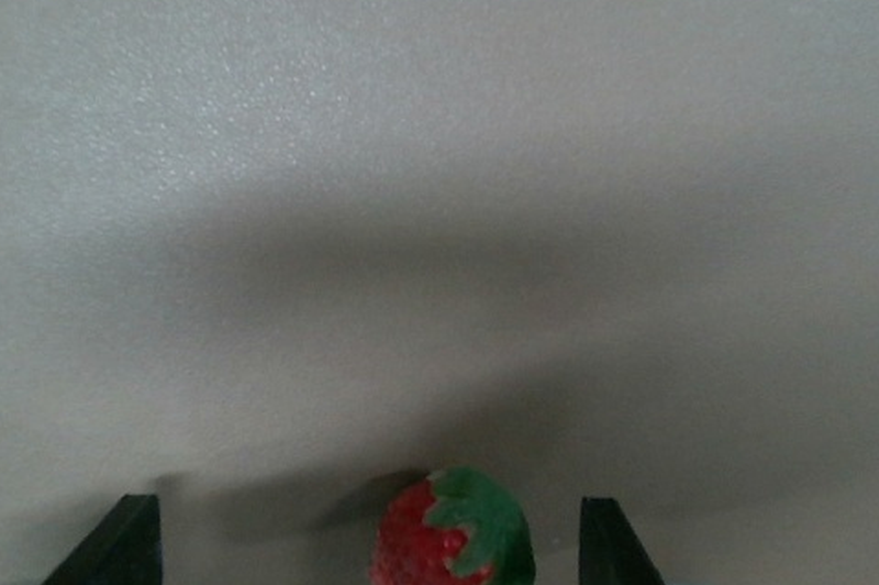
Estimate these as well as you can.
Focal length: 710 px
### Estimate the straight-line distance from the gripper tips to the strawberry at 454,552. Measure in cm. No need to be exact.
4 cm

